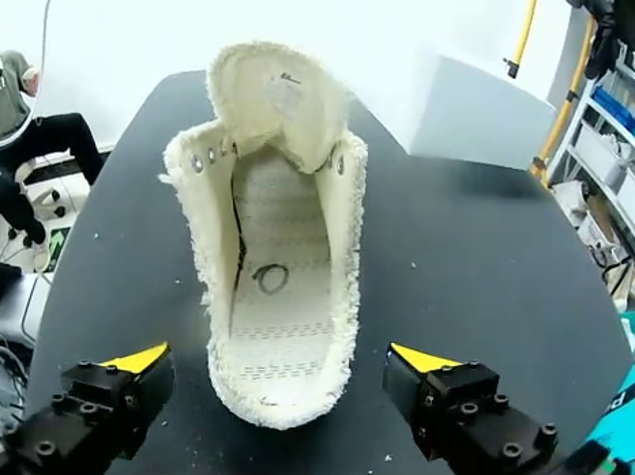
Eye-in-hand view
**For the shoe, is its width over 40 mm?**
yes

